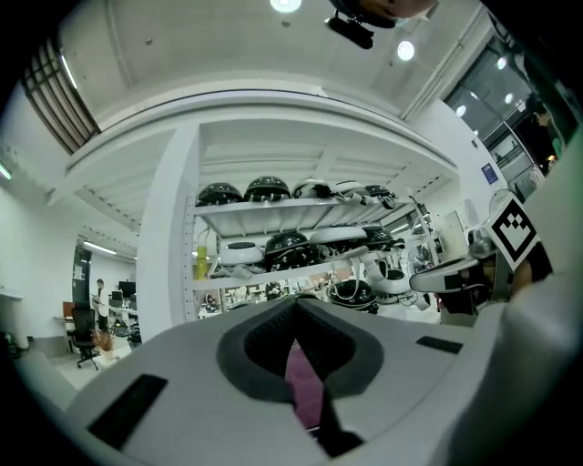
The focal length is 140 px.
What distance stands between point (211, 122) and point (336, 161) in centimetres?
171.8

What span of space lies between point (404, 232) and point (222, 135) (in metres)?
5.68

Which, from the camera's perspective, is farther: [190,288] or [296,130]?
[296,130]

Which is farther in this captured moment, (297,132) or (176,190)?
(297,132)

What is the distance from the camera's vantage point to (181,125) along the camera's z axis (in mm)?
791

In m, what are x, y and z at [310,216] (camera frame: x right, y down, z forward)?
(0.138, -0.120, 1.123)

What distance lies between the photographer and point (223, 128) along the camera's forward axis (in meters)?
0.94

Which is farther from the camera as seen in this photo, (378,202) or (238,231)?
(238,231)

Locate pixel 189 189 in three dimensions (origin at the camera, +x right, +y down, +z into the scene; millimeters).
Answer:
(-668, -265, 749)

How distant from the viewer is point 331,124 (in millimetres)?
1111

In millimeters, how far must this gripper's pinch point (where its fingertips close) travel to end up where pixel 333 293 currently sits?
977

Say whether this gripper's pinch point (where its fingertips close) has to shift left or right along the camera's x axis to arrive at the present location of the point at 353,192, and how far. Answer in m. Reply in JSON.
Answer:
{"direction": "right", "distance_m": 0.428}

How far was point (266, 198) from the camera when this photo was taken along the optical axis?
0.80 m

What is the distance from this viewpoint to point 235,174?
1807 millimetres

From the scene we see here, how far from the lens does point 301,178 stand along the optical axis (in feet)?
7.20

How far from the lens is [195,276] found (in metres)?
0.63

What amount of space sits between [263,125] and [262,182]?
0.66 meters

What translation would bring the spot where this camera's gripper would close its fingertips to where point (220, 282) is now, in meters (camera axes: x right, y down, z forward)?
(-0.367, 0.205, 0.504)

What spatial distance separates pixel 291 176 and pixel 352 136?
108.1 centimetres

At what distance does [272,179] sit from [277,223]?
426 mm

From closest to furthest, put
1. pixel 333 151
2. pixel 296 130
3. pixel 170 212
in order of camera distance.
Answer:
pixel 170 212
pixel 296 130
pixel 333 151

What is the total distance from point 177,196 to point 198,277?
0.46 metres

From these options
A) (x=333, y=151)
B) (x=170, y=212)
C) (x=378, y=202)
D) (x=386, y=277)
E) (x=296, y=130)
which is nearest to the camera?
(x=170, y=212)

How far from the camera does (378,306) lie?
78.8 cm

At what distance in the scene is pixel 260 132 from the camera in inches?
41.76

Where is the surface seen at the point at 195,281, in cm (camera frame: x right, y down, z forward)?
(-49.3, 25.8, 58.4)

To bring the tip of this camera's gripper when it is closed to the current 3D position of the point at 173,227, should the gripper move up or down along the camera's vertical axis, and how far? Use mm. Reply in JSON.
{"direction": "up", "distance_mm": 72}
